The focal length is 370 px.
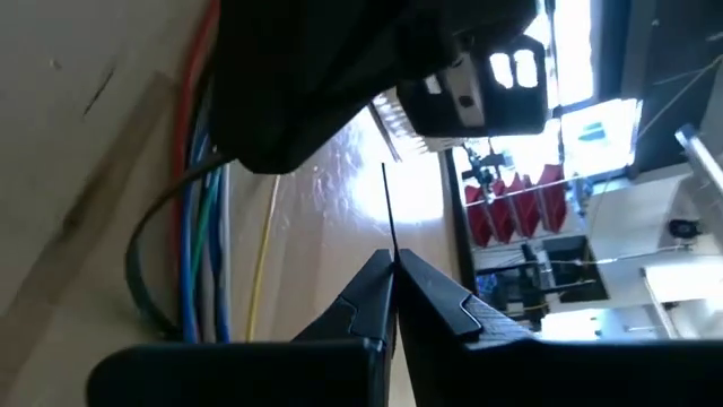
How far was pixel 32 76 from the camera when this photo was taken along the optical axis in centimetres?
9.5

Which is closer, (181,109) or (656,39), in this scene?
(181,109)

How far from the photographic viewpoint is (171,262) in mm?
119

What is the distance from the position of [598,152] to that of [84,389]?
4123 mm

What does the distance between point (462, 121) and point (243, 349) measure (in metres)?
0.136

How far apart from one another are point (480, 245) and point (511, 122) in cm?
367.4

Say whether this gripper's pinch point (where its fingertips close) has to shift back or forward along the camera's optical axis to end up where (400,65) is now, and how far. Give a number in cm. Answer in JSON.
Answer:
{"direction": "back", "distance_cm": 4.0}

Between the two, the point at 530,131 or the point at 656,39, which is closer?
the point at 530,131

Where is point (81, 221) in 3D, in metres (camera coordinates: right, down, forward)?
(-0.076, 0.004, 0.097)

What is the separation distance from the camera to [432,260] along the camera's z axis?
41.9 cm

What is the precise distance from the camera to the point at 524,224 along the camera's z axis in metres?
3.469

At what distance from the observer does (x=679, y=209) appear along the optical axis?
351.5 cm

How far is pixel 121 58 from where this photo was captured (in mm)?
120

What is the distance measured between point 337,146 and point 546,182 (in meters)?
3.591

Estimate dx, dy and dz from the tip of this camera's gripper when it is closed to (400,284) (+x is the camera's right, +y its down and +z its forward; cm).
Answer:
(-0.2, 0.0, -2.3)

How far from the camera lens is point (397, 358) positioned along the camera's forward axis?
26.4cm

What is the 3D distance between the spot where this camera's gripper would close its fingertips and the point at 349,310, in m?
0.044

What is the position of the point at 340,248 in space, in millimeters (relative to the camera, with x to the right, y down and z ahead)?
(-14, 27, 228)

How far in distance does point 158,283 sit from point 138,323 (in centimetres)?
1.3

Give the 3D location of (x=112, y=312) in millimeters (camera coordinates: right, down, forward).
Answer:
(-69, 29, 99)

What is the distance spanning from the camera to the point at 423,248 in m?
0.398

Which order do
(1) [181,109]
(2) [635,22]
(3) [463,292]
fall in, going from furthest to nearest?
(2) [635,22]
(1) [181,109]
(3) [463,292]

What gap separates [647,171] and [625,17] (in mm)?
1498

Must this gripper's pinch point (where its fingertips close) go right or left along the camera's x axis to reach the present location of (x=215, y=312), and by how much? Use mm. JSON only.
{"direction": "left", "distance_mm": 62}

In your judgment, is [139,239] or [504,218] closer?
[139,239]

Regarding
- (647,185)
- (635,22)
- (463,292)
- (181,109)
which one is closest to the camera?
(463,292)

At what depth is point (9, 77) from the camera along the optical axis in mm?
91
